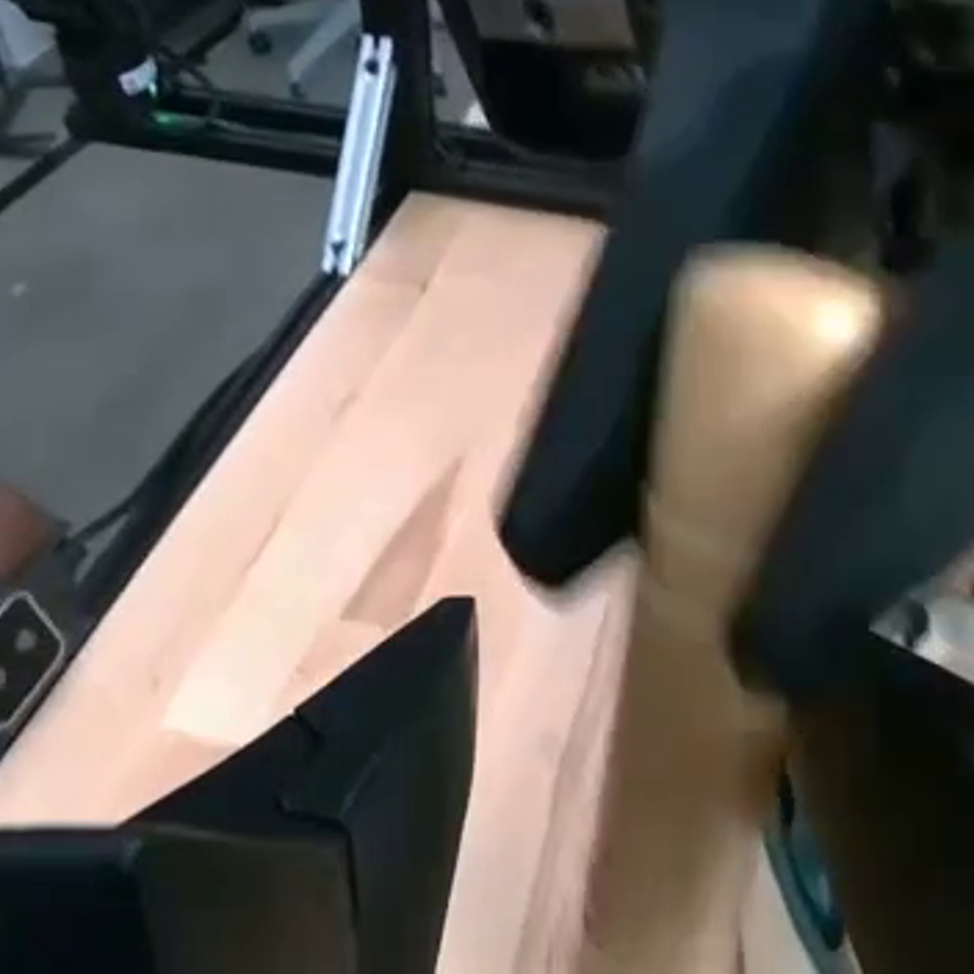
State the lateral offset of the wooden handle near x=773, y=311 with respect to the gripper tips. (Unit: inches) Digits only. Count right as positive. 0.2
Using the camera on my hand, how far up or down is the wooden handle near x=773, y=311 from where I point? (Unit: inches) Digits only. Positive means up. 1.7
